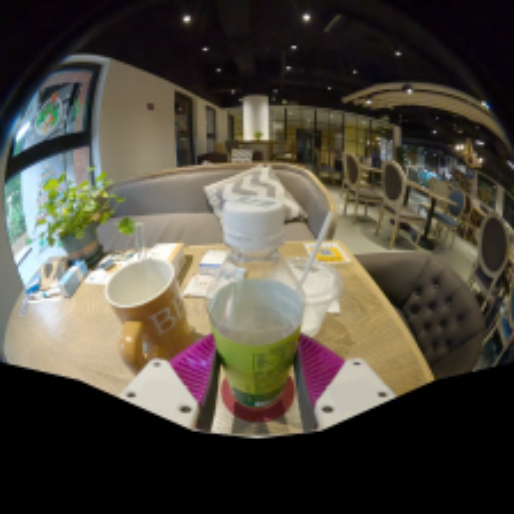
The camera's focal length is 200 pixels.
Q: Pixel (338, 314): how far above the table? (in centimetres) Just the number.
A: 0.0
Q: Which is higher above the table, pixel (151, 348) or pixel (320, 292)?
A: pixel (320, 292)
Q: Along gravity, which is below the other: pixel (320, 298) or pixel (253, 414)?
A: pixel (253, 414)
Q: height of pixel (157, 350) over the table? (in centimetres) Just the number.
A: 6.1
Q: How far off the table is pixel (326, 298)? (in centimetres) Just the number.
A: 10.6
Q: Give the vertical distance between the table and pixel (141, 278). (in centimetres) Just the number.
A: 10.9
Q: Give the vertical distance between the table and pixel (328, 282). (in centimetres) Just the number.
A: 10.8
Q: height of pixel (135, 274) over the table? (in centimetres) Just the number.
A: 11.5
